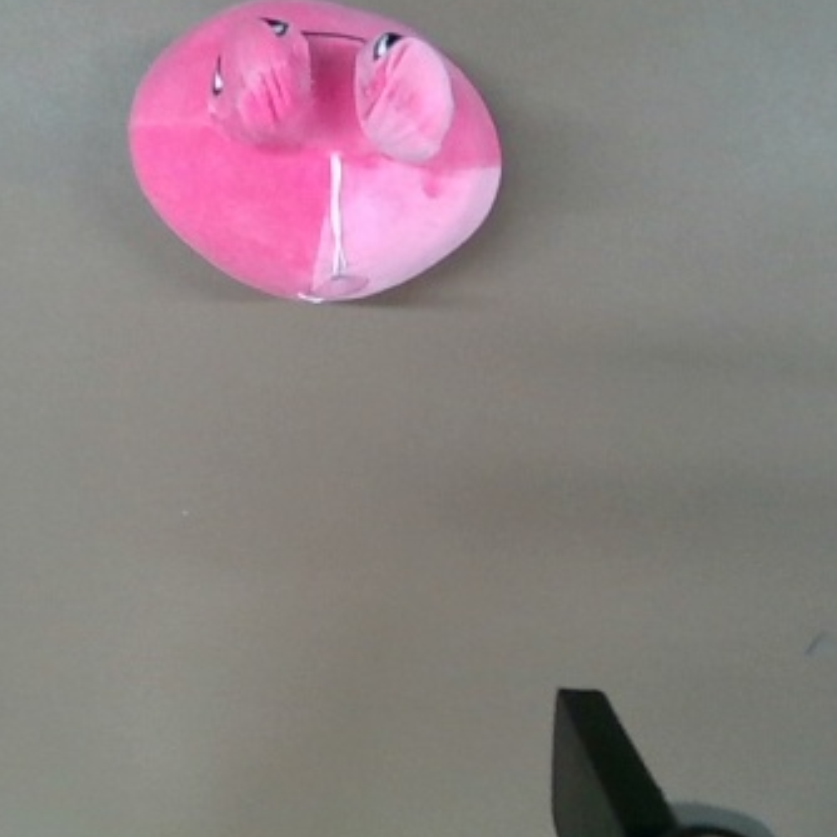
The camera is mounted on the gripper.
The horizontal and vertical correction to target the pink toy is 0.1 inches to the right and 5.5 inches up.
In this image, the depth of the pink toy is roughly 16.9 inches.
